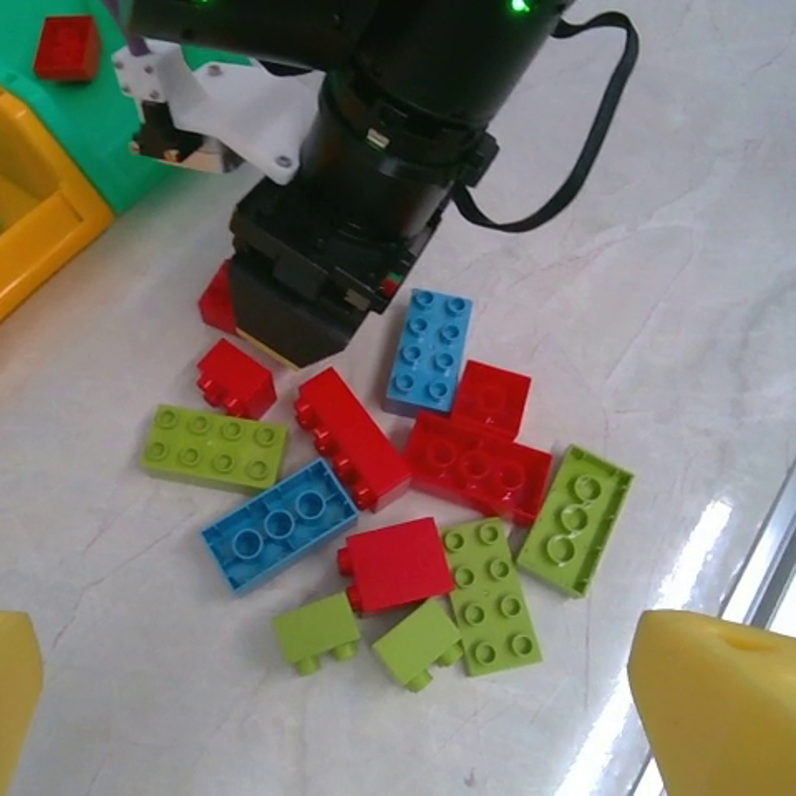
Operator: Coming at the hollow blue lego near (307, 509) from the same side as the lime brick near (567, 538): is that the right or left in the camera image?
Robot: Right.
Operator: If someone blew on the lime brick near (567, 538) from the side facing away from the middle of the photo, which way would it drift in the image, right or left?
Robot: Left.
